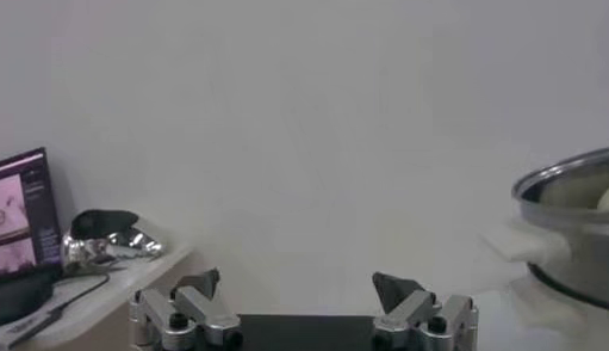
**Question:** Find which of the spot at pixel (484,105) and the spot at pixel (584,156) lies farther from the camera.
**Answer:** The spot at pixel (484,105).

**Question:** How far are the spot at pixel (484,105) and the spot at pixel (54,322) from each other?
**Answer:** 68.5 centimetres.

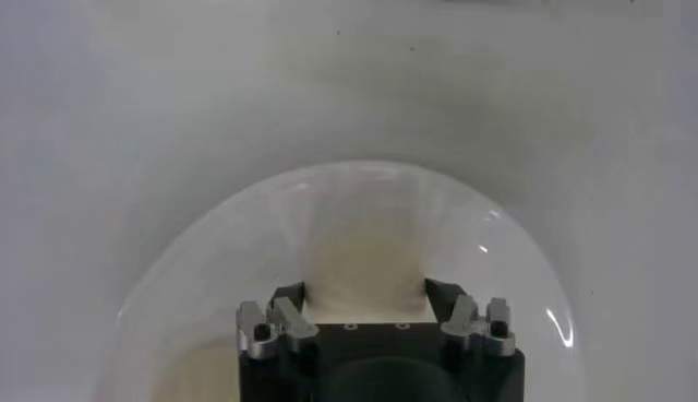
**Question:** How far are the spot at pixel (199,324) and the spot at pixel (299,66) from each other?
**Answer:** 17.5 centimetres.

